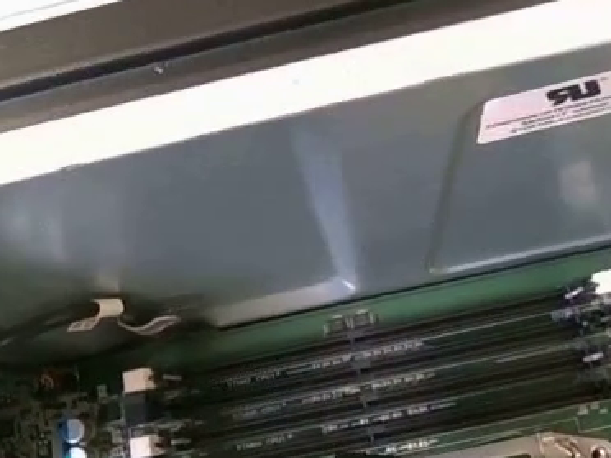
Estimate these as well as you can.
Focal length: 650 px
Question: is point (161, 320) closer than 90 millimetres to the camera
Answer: No.

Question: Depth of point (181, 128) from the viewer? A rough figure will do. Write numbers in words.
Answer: Seventy-two millimetres.

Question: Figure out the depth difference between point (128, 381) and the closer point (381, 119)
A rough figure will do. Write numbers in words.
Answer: Ninety-seven millimetres.

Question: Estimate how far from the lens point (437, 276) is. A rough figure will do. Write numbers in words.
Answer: Two hundred seven millimetres.

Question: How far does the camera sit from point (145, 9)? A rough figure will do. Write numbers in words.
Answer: Seventy-four millimetres.

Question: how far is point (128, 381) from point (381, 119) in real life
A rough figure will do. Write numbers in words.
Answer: One hundred thirty-three millimetres.

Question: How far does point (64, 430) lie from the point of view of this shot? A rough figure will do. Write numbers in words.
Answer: Two hundred five millimetres.

